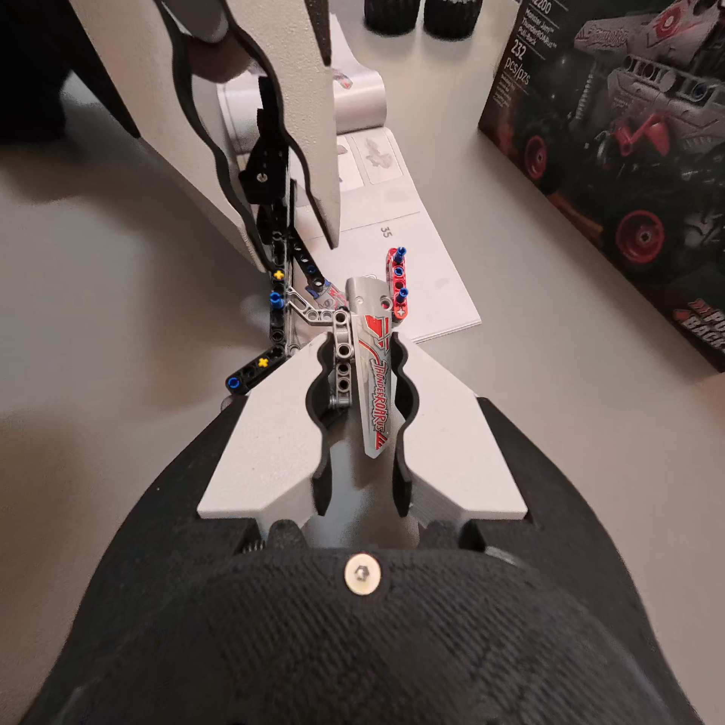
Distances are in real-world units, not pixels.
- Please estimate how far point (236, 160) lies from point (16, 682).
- Around 32.9 centimeters.
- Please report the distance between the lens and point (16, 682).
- Looks like 13.8 centimeters.
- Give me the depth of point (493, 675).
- I'd estimate 4.0 centimeters.
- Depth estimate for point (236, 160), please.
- It's about 24.3 centimeters away.
